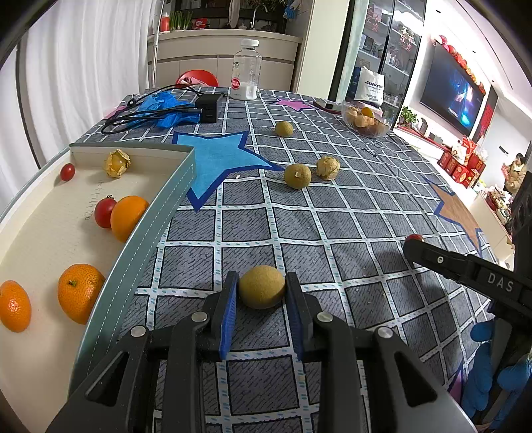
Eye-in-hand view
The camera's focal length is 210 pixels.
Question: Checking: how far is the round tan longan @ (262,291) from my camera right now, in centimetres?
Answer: 10.4 centimetres.

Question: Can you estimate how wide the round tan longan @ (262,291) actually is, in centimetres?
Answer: 2.5 centimetres.

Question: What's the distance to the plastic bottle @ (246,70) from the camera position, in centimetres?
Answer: 36.7 centimetres.

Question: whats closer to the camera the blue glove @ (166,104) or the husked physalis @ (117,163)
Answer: The husked physalis.

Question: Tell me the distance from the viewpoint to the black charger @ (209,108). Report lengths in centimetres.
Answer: 27.9 centimetres.

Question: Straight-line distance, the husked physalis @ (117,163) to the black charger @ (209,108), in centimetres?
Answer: 17.9 centimetres.

